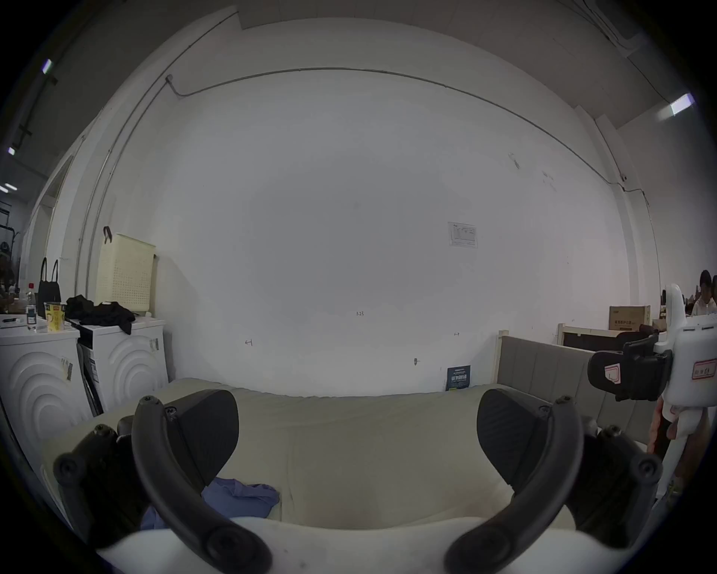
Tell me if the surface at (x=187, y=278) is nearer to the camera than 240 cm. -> Yep.
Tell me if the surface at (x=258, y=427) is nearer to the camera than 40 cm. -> Nope.
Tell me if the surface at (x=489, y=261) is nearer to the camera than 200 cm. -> Yep.
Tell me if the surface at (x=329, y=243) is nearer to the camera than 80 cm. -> Nope.
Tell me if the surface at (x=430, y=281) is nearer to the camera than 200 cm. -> Yep.
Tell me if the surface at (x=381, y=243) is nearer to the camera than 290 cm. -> Yep.
